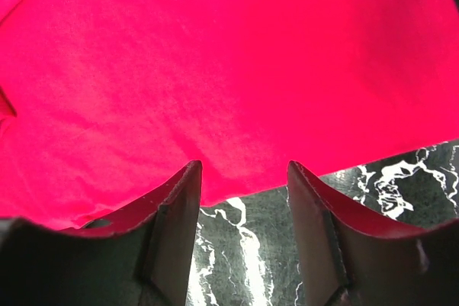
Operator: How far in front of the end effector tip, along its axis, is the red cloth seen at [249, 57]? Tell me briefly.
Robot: Roughly 10.3 cm.
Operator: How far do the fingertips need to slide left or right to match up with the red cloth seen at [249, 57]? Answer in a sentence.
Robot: My estimate is 0.4 cm right.
